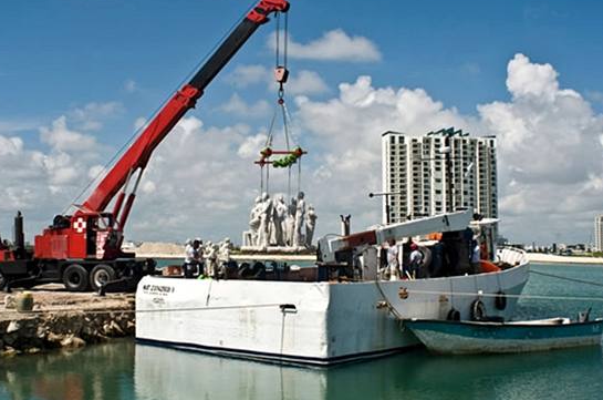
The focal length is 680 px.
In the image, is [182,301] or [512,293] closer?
[182,301]

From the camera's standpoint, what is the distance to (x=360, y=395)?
14947 mm

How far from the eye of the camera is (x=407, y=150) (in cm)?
3432

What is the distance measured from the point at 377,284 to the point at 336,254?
105 inches

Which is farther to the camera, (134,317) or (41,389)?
(134,317)

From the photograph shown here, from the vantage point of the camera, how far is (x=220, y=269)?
18.8m

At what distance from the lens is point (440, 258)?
21.1m

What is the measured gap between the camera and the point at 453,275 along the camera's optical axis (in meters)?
21.6

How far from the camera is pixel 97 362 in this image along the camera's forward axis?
18.2 metres

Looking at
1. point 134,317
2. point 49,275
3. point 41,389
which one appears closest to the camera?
point 41,389

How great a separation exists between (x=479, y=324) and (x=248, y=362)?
20.9ft

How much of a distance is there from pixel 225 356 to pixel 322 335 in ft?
10.9

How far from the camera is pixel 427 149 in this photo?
3433cm

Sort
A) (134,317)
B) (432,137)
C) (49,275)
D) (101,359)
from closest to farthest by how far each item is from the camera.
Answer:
(101,359) → (134,317) → (49,275) → (432,137)

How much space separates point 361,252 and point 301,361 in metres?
3.84

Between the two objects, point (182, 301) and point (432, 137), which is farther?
point (432, 137)

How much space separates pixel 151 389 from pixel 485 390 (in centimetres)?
767

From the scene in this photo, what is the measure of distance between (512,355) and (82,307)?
13.1m

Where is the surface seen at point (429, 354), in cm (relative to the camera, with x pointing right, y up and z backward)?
(355, -426, -1902)

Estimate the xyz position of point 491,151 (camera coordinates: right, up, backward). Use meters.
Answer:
(10.57, 2.70, -38.54)

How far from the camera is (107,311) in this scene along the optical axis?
21.3 metres

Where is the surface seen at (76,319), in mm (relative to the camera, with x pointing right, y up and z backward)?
(-6739, -3587, -20146)

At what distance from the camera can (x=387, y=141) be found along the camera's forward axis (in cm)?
3500
